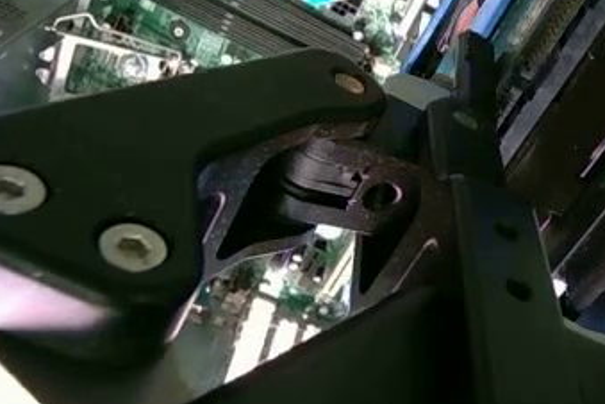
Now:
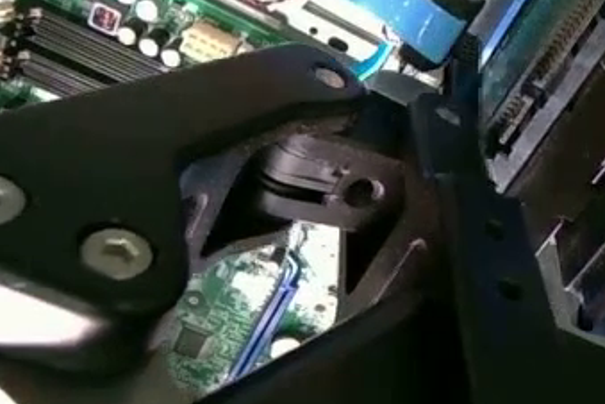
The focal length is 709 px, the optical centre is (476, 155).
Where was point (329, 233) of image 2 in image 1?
hidden
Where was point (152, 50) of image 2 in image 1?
out of view
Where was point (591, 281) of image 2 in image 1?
moved
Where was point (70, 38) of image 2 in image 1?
out of view
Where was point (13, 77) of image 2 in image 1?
out of view
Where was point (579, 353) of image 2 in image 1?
on the gripper
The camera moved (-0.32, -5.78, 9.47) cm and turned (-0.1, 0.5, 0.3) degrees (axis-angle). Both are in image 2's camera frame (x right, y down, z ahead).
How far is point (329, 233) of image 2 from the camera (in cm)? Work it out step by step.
Same point in image 1: hidden, so can't triangulate
Estimated depth ~ 34.0 cm
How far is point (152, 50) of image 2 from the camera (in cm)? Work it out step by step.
Same point in image 1: out of view, so can't triangulate
Estimated depth ~ 28.0 cm
